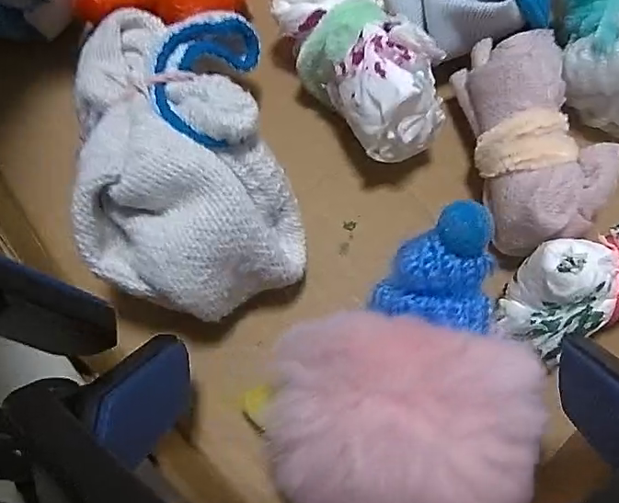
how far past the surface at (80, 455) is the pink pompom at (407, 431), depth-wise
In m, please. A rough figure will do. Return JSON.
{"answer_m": 0.04}
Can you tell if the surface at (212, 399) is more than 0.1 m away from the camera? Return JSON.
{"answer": true}
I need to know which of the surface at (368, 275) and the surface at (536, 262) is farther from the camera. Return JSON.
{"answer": "surface at (368, 275)"}
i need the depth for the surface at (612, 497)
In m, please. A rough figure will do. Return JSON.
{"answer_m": 0.07}
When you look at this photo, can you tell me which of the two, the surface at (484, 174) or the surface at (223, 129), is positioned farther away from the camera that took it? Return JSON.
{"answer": "surface at (484, 174)"}
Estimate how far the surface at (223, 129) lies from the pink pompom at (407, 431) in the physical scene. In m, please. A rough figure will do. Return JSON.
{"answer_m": 0.08}
